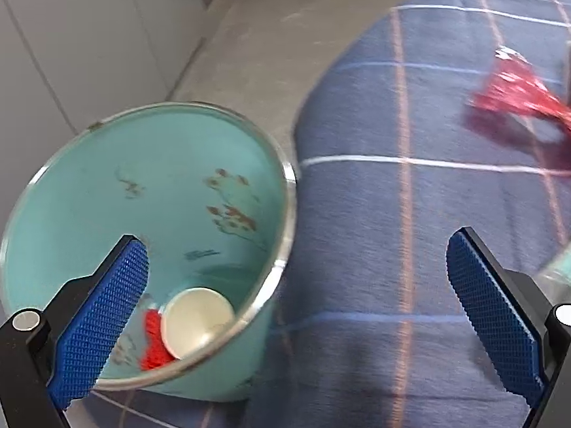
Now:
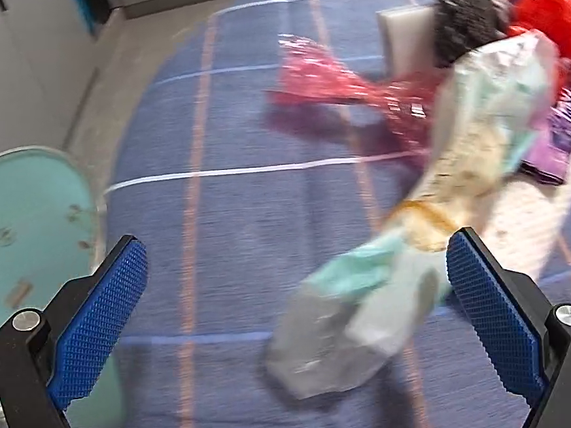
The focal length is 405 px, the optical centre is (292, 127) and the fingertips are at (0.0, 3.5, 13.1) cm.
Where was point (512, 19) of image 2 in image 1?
out of view
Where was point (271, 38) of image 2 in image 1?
[457, 44]
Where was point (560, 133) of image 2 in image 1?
out of view
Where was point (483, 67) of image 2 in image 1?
out of view
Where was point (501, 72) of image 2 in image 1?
out of view
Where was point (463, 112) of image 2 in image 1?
out of view
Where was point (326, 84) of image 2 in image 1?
[530, 98]
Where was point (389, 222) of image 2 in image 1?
out of view
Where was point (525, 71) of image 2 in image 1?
out of view
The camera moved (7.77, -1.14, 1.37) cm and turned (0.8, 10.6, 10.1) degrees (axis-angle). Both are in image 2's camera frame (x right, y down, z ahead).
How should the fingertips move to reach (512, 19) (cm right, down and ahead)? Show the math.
Same point in image 1: out of view, so can't triangulate
Depth ≈ 19.9 cm
Right of the camera ≈ 12.4 cm
Down from the camera ≈ -6.1 cm
Offset = (right, down, depth) - fingertips = (12.4, -6.1, 19.9) - (0.0, 3.5, 13.1) = (12.4, -9.6, 6.8) cm
If I closed now, would that point be between the fingertips? no
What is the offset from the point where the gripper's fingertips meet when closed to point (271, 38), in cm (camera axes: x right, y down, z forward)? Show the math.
Same point in image 1: (457, 44)
Lens distortion: too large to triangulate
Depth ≈ 30.9 cm
Right of the camera = (x - centre x) * depth / focal length = (271 - 292) * 30.9 / 405 = -1.6 cm
Down from the camera = (y - centre y) * depth / focal length = (38 - 127) * 30.9 / 405 = -6.8 cm
Offset = (right, down, depth) - fingertips = (-1.6, -6.8, 30.9) - (0.0, 3.5, 13.1) = (-1.6, -10.3, 17.8) cm
If I closed now, would that point be between the fingertips? no
